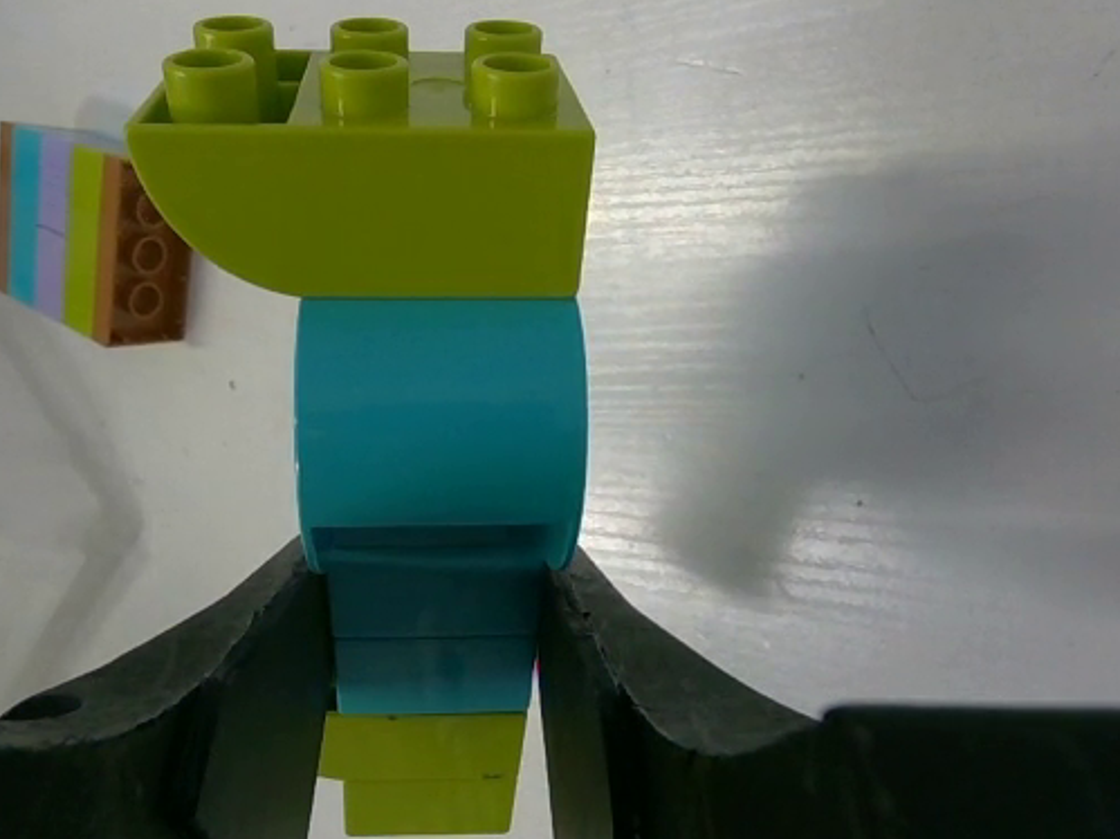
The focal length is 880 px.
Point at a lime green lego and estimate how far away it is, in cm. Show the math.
Pixel: (454, 196)
Opposite edges: (133, 158), (591, 158)
Size in the image = 591 - 133 = 458 px
True size ≈ 4.9 cm
Depth = focal length × true size / size in the image = 880 × 4.9 / 458 = 9.4 cm
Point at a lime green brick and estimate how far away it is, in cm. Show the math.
Pixel: (84, 218)
Opposite edges: (78, 330), (88, 148)
Size in the image = √((88 - 78)² + (330 - 148)²) = 182 px
True size ≈ 6.1 cm
Depth = focal length × true size / size in the image = 880 × 6.1 / 182 = 29.5 cm
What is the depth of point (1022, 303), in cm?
16.6
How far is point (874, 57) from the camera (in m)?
0.17
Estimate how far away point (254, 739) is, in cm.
9.2
